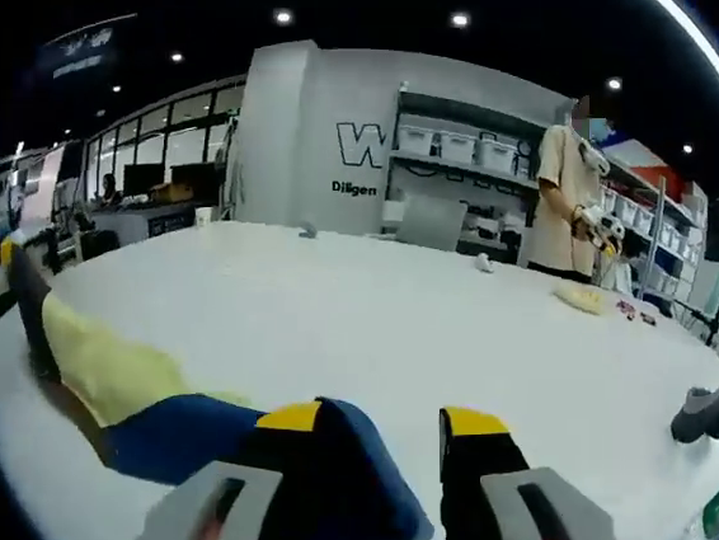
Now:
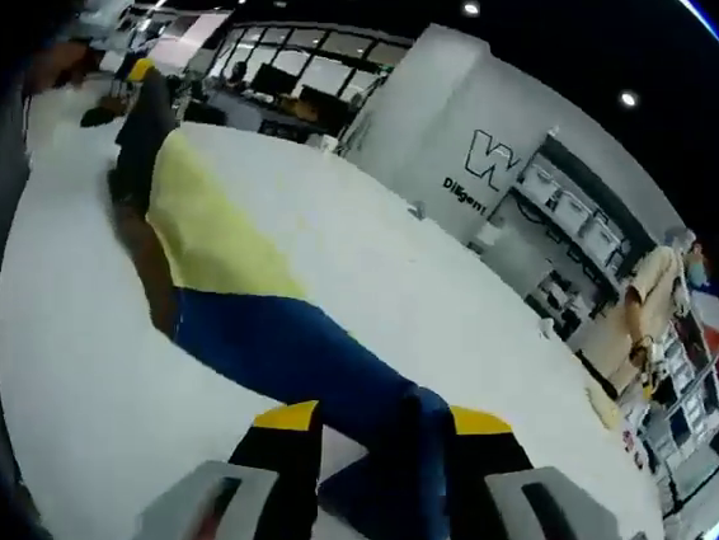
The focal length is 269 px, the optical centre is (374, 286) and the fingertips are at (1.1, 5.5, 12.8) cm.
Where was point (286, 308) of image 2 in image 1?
[179, 404]
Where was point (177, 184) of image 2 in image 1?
[66, 343]
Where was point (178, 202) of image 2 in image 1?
[73, 358]
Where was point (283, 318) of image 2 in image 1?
[181, 413]
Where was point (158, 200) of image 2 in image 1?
[61, 363]
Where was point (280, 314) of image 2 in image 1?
[177, 411]
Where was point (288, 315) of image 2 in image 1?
[184, 409]
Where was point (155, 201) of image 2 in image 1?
[61, 365]
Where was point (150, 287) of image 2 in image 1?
[91, 438]
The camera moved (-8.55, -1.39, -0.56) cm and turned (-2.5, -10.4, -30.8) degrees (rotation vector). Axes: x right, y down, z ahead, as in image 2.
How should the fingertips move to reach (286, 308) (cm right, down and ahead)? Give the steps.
Same point in image 1: (179, 404)
Lens distortion: too large to triangulate
Depth ~ 17.5 cm
Right of the camera ~ -5.9 cm
Down from the camera ~ 1.5 cm
Offset = (right, down, depth) - fingertips = (-5.9, 1.5, 17.5) - (1.1, 5.5, 12.8) = (-7.0, -4.0, 4.7) cm
Is that point where the fingertips would close? no
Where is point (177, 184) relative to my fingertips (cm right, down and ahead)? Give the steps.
Same point in image 1: (66, 343)
Lens distortion: too large to triangulate
Depth ~ 16.9 cm
Right of the camera ~ -16.6 cm
Down from the camera ~ -8.5 cm
Offset = (right, down, depth) - fingertips = (-16.6, -8.5, 16.9) - (1.1, 5.5, 12.8) = (-17.7, -14.0, 4.1) cm
Is that point where the fingertips would close? no
